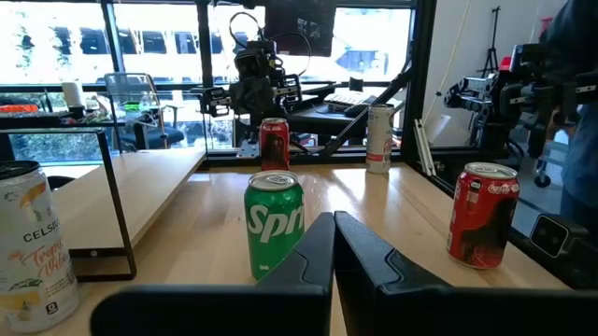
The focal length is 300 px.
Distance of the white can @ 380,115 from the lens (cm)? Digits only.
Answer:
66.1
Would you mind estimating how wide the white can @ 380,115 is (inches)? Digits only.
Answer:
2.1
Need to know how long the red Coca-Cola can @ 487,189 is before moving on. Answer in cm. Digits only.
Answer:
12.8
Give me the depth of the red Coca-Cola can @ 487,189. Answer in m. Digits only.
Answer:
0.340
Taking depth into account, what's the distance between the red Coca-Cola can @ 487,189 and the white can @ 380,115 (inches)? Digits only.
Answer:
13.9
